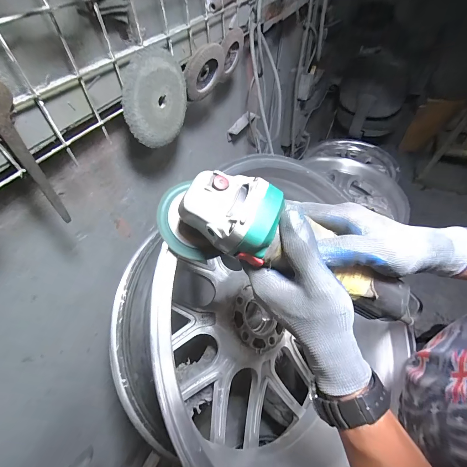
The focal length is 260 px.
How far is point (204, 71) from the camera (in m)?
0.43
